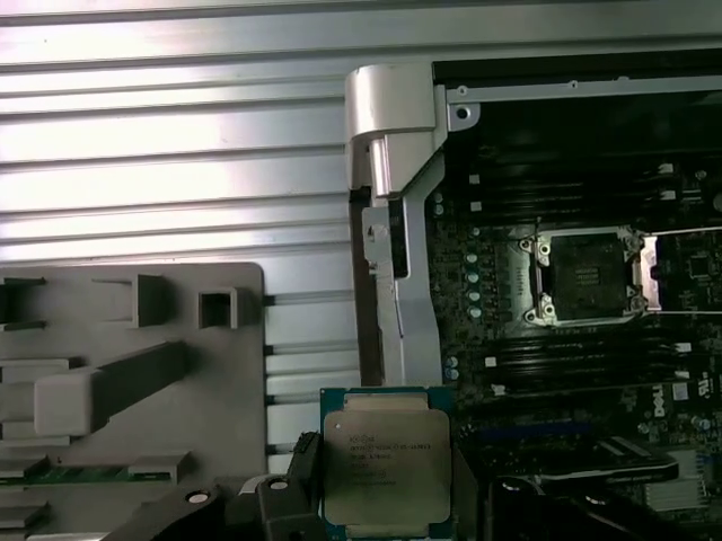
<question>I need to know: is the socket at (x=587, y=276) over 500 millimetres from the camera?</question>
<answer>no</answer>
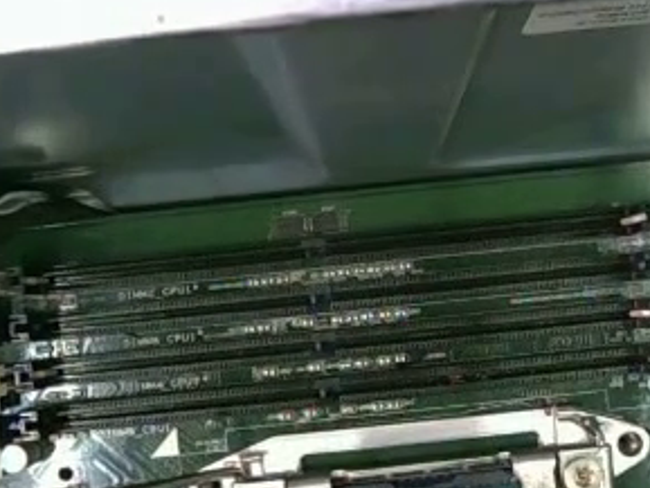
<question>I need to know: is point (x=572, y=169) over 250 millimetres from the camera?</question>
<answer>no</answer>
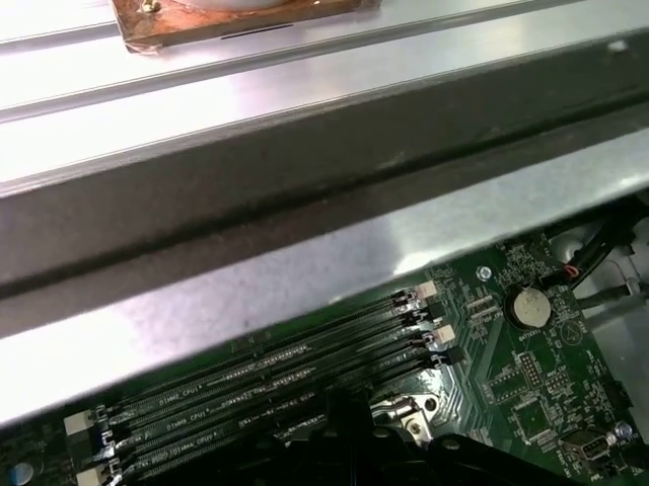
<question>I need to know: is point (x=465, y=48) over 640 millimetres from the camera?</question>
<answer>no</answer>
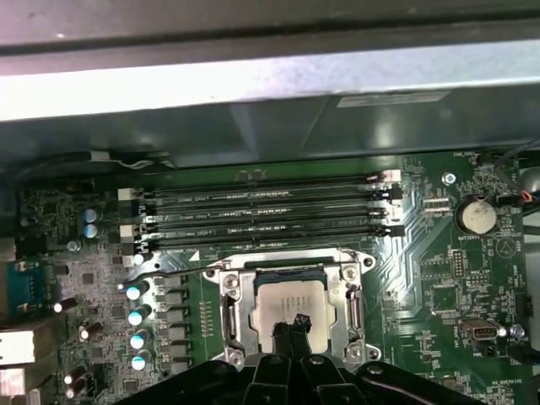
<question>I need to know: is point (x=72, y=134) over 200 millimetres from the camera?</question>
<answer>no</answer>
